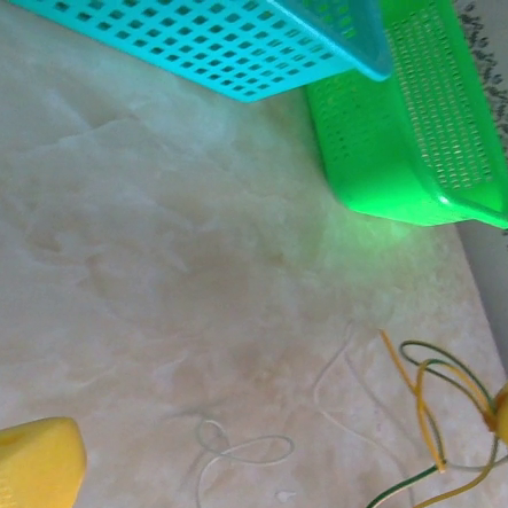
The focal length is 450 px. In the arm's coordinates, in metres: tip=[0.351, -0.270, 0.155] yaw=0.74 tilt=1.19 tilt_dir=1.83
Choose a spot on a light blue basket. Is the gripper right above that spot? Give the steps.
Light blue basket: pixel (251, 51)
Spot straight below the gripper: (37, 480)
Gap right in the image ~ 0.028 m
Gap up in the image ~ 0.231 m
Image right, in the arm's axes = (cos(yaw), sin(yaw)) = (cos(0.74), sin(0.74)) = (0.738, 0.674)
Image up, in the arm's axes = (-sin(yaw), cos(yaw)) = (-0.674, 0.738)
Move = gap right * image right + gap up * image up = 0.028 * (0.738, 0.674) + 0.231 * (-0.674, 0.738) = (-0.135, 0.189) m
Goal = tip + move = (0.351, -0.270) + (-0.135, 0.189) = (0.216, -0.081) m
Distance to move = sqrt((-0.135)**2 + 0.189**2) = 0.232 m
Lined up (within 0.02 m)? 0.232 >= 0.02, so no
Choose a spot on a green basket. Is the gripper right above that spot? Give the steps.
Green basket: pixel (412, 151)
Spot straight below the gripper: (37, 480)
Gap right in the image ~ 0.145 m
Gap up in the image ~ 0.213 m
Image right, in the arm's axes = (cos(yaw), sin(yaw)) = (cos(0.74), sin(0.74)) = (0.738, 0.674)
Image up, in the arm's axes = (-sin(yaw), cos(yaw)) = (-0.674, 0.738)
Move = gap right * image right + gap up * image up = 0.145 * (0.738, 0.674) + 0.213 * (-0.674, 0.738) = (-0.037, 0.255) m
Goal = tip + move = (0.351, -0.270) + (-0.037, 0.255) = (0.314, -0.015) m
Distance to move = sqrt((-0.037)**2 + 0.255**2) = 0.258 m
Lined up (within 0.02 m)? 0.258 >= 0.02, so no
